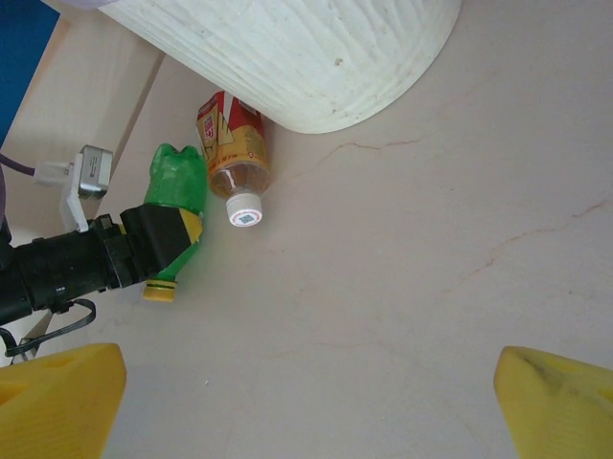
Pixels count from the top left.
Q1. Is the width of the white cap at 243,206 greater than 1.6 cm?
A1. Yes.

Q2. Toward which side of the image, left or right, must the green bottle move to be horizontally centred?
A2. right

